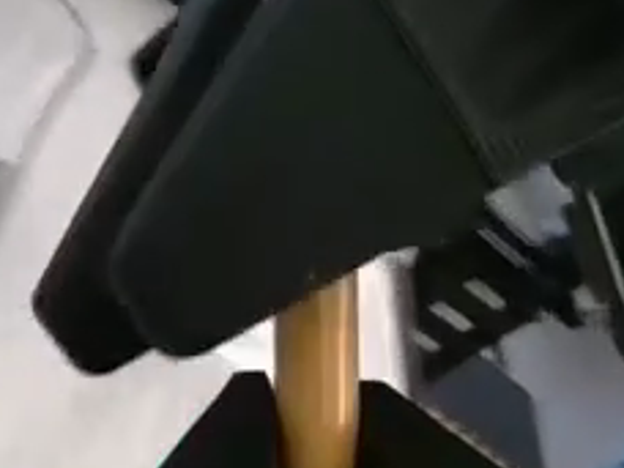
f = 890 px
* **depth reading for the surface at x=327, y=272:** 3.4 inches
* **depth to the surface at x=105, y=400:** 15.3 inches
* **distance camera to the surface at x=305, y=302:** 3.5 inches
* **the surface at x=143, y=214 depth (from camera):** 3.4 inches
